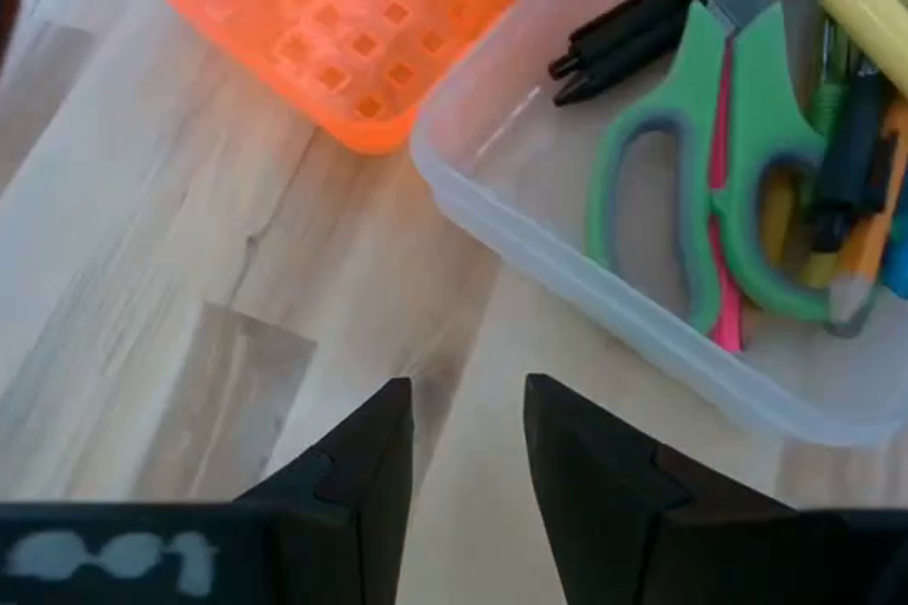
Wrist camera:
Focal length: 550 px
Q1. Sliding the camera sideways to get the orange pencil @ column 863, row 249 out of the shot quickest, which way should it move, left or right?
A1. left

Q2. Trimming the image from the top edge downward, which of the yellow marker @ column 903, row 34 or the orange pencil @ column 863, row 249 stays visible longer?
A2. the orange pencil

